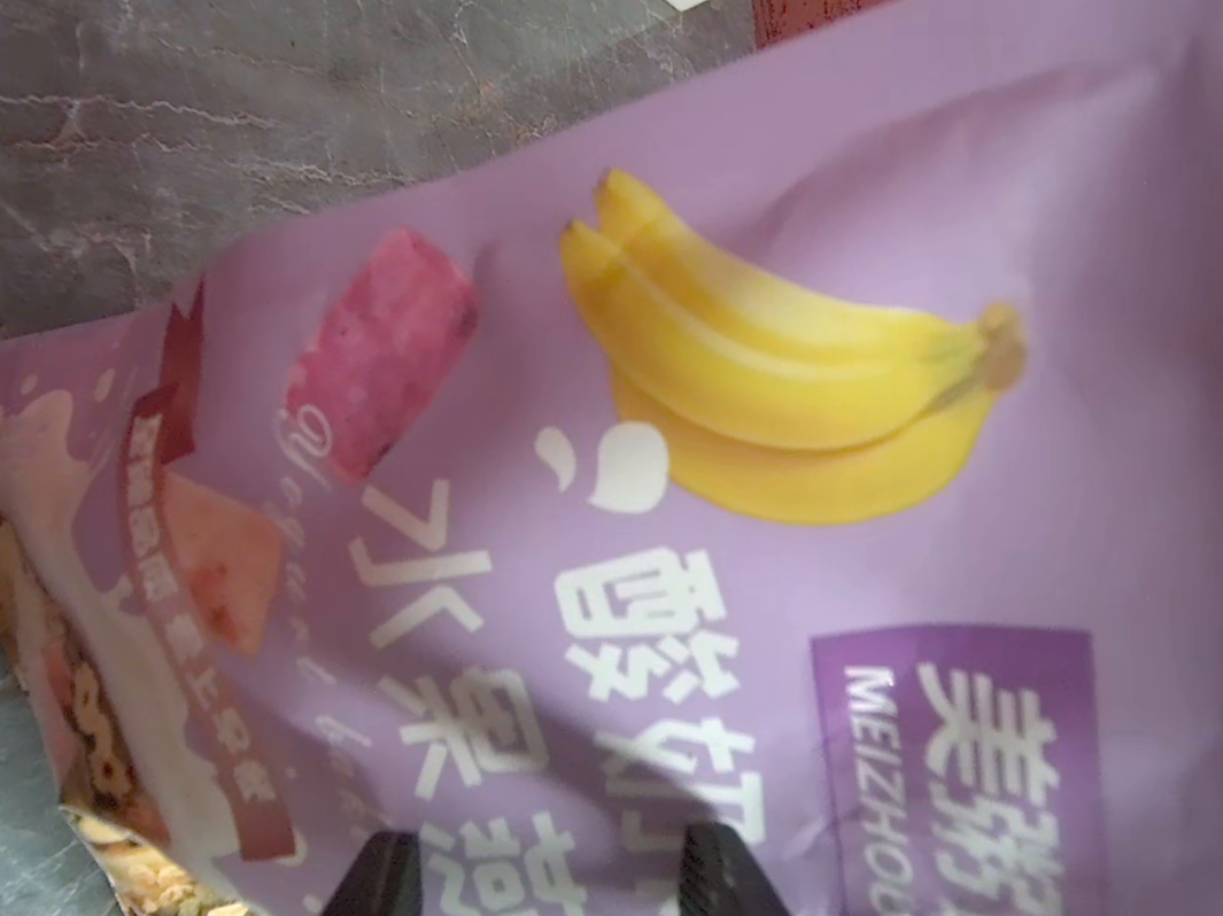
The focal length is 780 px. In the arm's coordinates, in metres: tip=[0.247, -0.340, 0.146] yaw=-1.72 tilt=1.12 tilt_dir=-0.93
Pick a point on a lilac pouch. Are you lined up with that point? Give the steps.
Lilac pouch: at (992, 481)
Going straight down, the gripper lands at: (551, 865)
Error right in the picture: about -0.011 m (as if seen from straight overhead; perspective puts the point's pixel right of the landing spot)
Error up in the picture: about 0.039 m
Picture right, in the arm's axes = (cos(yaw), sin(yaw)) = (cos(-1.72), sin(-1.72)) = (-0.149, -0.989)
Picture up, in the arm's axes = (-sin(yaw), cos(yaw)) = (0.989, -0.149)
Move = error right * picture right + error up * picture up = -0.011 * (-0.149, -0.989) + 0.039 * (0.989, -0.149) = (0.040, 0.005) m
Goal = tip + move = (0.247, -0.340) + (0.040, 0.005) = (0.287, -0.335) m
Length of the move = sqrt(0.040^2 + 0.005^2) = 0.040 m
Lined up (within 0.02 m)? 0.040 >= 0.02, so no
